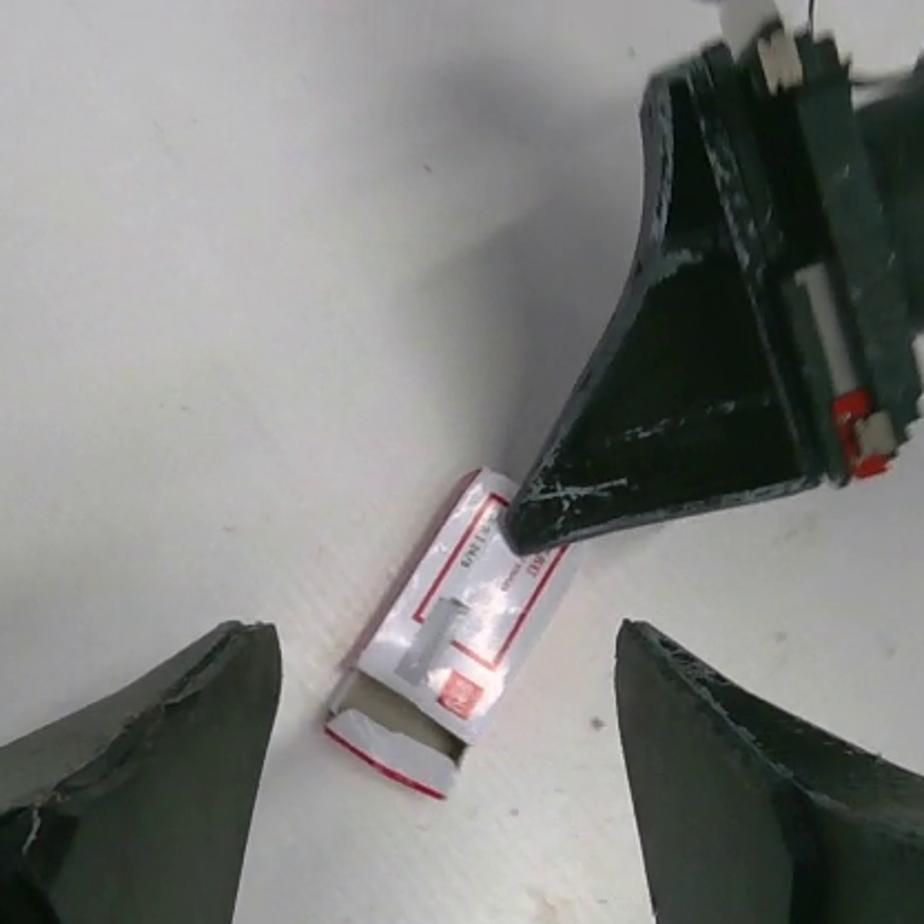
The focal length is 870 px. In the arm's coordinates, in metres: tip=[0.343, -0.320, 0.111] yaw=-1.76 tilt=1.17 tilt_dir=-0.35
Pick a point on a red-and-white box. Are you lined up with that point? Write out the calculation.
Red-and-white box: at (426, 681)
Where the gripper would land, going straight down: (329, 684)
Gap right in the image ≈ 0.026 m
Gap up in the image ≈ 0.002 m
Image right, in the arm's axes = (cos(yaw), sin(yaw)) = (cos(-1.76), sin(-1.76)) = (-0.188, -0.982)
Image up, in the arm's axes = (-sin(yaw), cos(yaw)) = (0.982, -0.188)
Move = gap right × image right + gap up × image up = 0.026 × (-0.188, -0.982) + 0.002 × (0.982, -0.188) = (-0.003, -0.026) m
New position = tip + move = (0.343, -0.320) + (-0.003, -0.026) = (0.340, -0.346) m
Length of the move = √((-0.003)² + (-0.026)²) = 0.026 m
Lined up (within 0.02 m)? 0.026 ≥ 0.02, so no
